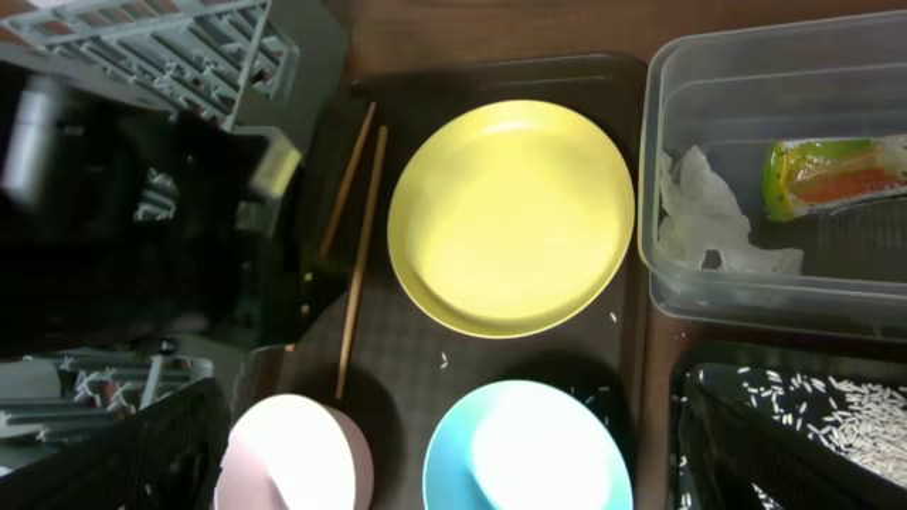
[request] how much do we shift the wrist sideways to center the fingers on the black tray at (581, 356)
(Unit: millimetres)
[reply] right: 88
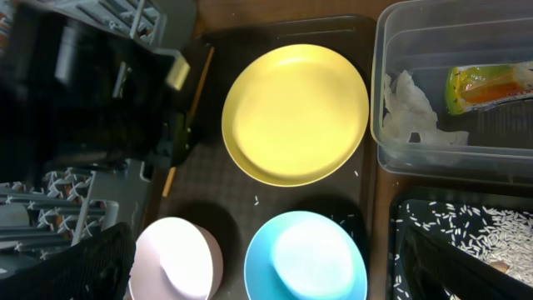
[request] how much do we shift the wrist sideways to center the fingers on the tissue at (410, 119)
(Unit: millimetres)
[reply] right: 150
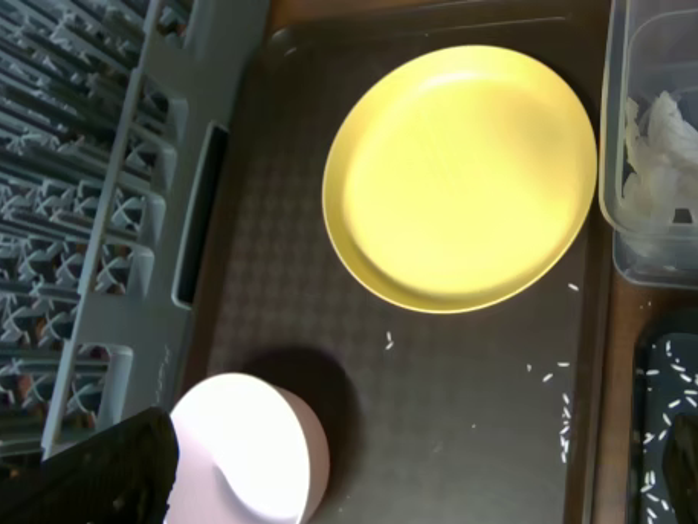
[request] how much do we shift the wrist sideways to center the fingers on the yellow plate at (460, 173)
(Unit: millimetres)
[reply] right: 30
